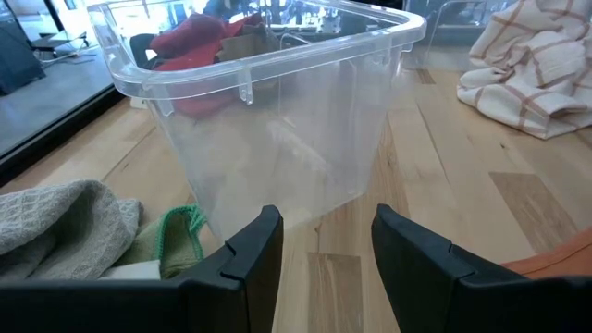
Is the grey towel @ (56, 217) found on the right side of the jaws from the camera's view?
Nope.
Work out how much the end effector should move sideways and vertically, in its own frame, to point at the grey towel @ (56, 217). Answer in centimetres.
15 cm left, 3 cm down.
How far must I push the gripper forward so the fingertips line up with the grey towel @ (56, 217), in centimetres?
6 cm.
